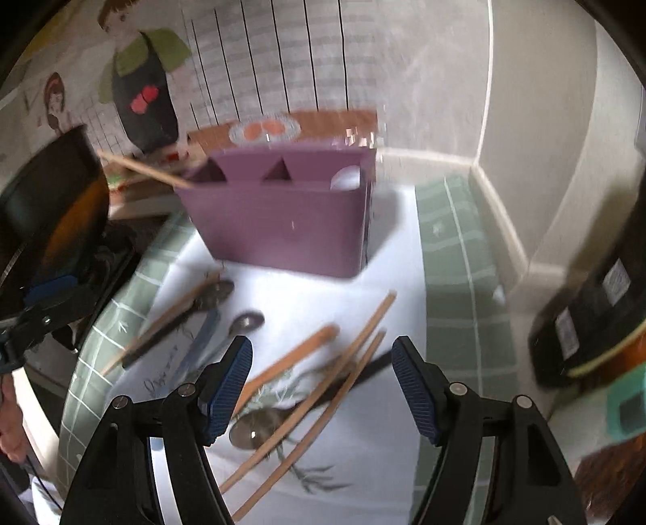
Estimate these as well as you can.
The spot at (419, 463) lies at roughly 13.1 centimetres from the camera.
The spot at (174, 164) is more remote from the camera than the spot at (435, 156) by 9.0 centimetres.
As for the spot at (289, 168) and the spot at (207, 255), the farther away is the spot at (207, 255).
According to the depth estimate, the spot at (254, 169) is 25.3 centimetres from the camera.
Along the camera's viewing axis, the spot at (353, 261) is 22.5 centimetres out.
